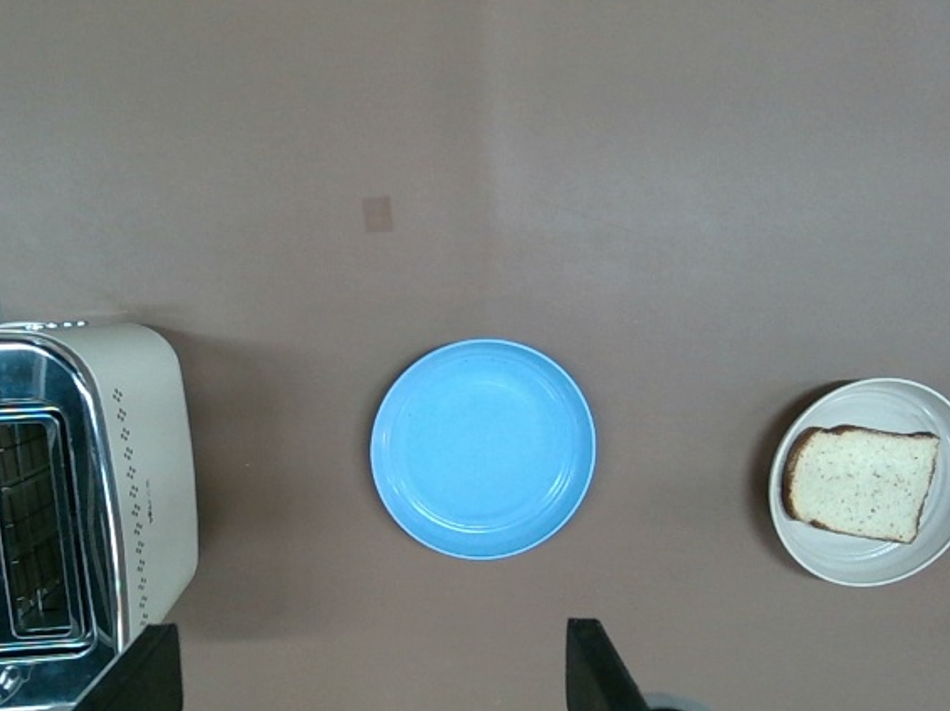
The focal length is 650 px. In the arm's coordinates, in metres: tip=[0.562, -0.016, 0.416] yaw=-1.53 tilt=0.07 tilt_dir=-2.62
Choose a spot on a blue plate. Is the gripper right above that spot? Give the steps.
Blue plate: pixel (483, 454)
Spot straight below the gripper: (391, 388)
Gap right in the image ≈ 0.080 m
Gap up in the image ≈ -0.064 m
Image right, in the arm's axes = (cos(yaw), sin(yaw)) = (cos(-1.53), sin(-1.53)) = (0.041, -0.999)
Image up, in the arm's axes = (-sin(yaw), cos(yaw)) = (0.999, 0.041)
Move = gap right × image right + gap up × image up = 0.080 × (0.041, -0.999) + (-0.064) × (0.999, 0.041) = (-0.061, -0.083) m
Target = tip + move = (0.562, -0.016) + (-0.061, -0.083) = (0.501, -0.099) m
Distance to move = √((-0.061)² + (-0.083)²) = 0.103 m
Lined up (within 0.02 m)? 0.103 ≥ 0.02, so no
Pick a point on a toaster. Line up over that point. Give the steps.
Toaster: pixel (68, 417)
Spot straight below the gripper: (391, 388)
Gap right in the image ≈ -0.196 m
Gap up in the image ≈ 0.013 m (measured parallel to the ground, though from here the point appears below the landing spot)
Image right, in the arm's axes = (cos(yaw), sin(yaw)) = (cos(-1.53), sin(-1.53)) = (0.041, -0.999)
Image up, in the arm's axes = (-sin(yaw), cos(yaw)) = (0.999, 0.041)
Move = gap right × image right + gap up × image up = -0.196 × (0.041, -0.999) + 0.013 × (0.999, 0.041) = (0.005, 0.196) m
Target = tip + move = (0.562, -0.016) + (0.005, 0.196) = (0.567, 0.180) m
Distance to move = √(0.005² + 0.196²) = 0.196 m
Lined up before the move (within 0.02 m)? 0.196 ≥ 0.02, so no
